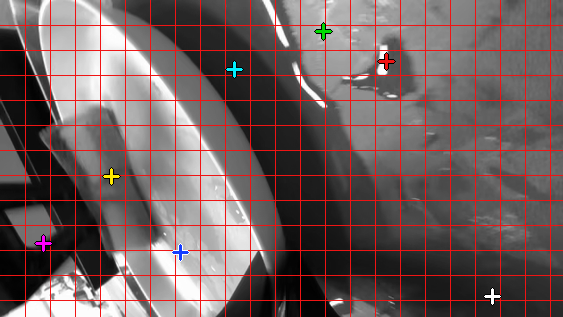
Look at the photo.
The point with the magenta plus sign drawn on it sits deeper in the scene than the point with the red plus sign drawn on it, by 0.12 metres.
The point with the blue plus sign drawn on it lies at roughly 0.18 metres from the camera.
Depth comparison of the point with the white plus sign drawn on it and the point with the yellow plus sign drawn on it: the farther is the point with the yellow plus sign drawn on it.
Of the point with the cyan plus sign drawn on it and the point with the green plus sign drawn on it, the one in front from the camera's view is the point with the green plus sign drawn on it.
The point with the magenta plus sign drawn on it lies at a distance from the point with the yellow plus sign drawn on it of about 0.06 metres.
